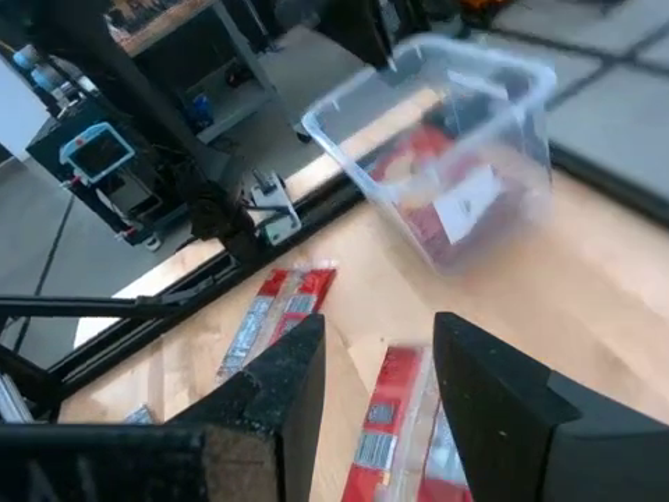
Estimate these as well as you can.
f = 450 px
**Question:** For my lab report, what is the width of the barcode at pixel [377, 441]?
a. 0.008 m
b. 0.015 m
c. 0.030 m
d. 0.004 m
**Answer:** c

